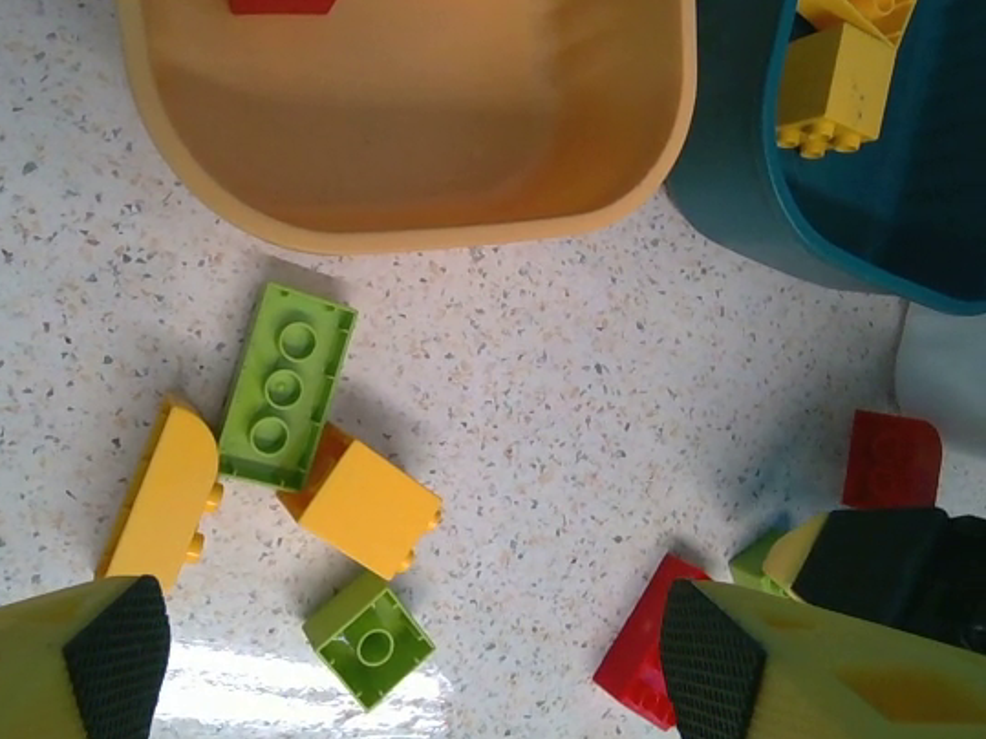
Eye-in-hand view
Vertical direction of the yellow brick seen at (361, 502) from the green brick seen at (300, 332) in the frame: down
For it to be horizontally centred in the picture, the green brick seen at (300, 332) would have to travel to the right.
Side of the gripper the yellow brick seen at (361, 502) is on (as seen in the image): left
